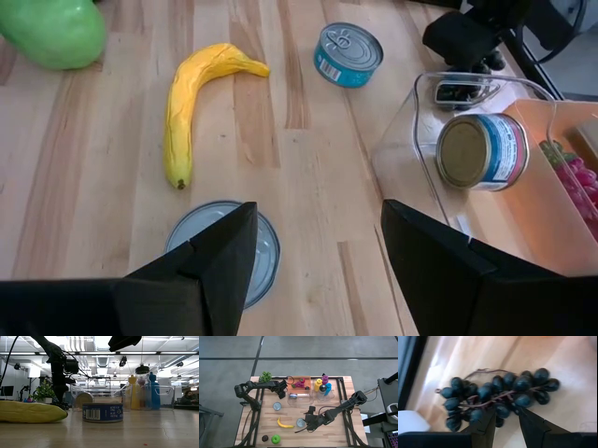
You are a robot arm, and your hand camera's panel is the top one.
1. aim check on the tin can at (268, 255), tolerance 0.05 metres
no
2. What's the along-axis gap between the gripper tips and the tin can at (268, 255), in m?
approximately 0.101 metres
